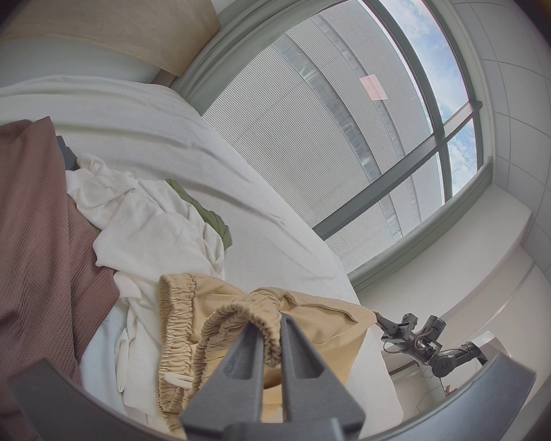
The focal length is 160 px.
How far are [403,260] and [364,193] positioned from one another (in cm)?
103.9

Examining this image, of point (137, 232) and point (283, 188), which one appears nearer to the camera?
point (137, 232)

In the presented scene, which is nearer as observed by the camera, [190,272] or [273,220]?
[190,272]

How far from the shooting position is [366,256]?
1.67 meters

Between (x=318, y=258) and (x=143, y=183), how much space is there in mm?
861

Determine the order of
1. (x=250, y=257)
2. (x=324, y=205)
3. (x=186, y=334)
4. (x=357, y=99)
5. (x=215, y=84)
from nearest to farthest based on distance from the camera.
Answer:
(x=186, y=334)
(x=250, y=257)
(x=215, y=84)
(x=357, y=99)
(x=324, y=205)

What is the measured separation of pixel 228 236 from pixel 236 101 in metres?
1.01

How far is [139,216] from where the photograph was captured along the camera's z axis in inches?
6.22

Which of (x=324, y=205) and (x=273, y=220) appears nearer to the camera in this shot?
(x=273, y=220)

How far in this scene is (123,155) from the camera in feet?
0.72

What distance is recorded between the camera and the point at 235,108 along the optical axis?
0.93m

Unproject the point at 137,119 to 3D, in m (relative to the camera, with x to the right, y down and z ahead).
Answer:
(-0.352, -0.269, 0.303)

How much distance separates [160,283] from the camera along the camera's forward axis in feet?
0.43

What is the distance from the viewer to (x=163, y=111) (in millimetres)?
450

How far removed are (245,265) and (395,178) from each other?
1.52 metres

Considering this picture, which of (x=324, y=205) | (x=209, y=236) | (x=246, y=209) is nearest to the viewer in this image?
(x=209, y=236)

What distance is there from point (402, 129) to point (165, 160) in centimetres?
171.5

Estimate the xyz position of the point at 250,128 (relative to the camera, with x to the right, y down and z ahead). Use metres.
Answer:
(-0.159, -0.615, 1.017)

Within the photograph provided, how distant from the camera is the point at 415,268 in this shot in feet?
5.20

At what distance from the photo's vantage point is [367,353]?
581 mm

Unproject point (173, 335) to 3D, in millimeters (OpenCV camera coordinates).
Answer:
(-86, 97, 105)

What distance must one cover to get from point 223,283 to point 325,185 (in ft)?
4.22

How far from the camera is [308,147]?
1.14 m
